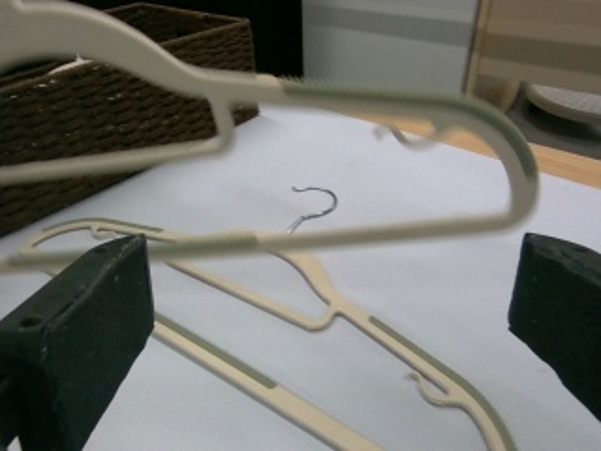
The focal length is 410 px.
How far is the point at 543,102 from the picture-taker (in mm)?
1686

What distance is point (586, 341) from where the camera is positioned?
2.98 inches

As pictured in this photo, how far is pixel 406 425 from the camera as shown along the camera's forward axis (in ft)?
0.732

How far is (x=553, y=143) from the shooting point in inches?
63.42

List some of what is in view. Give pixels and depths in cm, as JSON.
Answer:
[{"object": "brown wicker basket", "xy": [113, 104], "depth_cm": 40.3}]

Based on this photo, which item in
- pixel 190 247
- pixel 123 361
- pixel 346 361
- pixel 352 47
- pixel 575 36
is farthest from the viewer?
pixel 352 47

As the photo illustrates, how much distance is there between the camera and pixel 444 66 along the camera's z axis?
143.3 centimetres

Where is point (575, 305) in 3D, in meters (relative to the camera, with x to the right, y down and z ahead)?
(0.052, 0.015, 0.078)

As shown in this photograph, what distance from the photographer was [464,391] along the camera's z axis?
0.773ft

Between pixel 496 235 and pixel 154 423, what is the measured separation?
0.940 feet

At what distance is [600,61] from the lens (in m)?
1.175

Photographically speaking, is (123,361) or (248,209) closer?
(123,361)

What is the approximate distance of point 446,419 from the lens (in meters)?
0.224

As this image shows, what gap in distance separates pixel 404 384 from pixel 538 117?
1911mm

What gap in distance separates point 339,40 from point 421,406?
1.611 m

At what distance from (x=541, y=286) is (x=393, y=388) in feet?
0.580

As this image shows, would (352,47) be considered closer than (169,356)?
No

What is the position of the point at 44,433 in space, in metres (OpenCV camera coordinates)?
(-0.038, 0.031, 0.060)
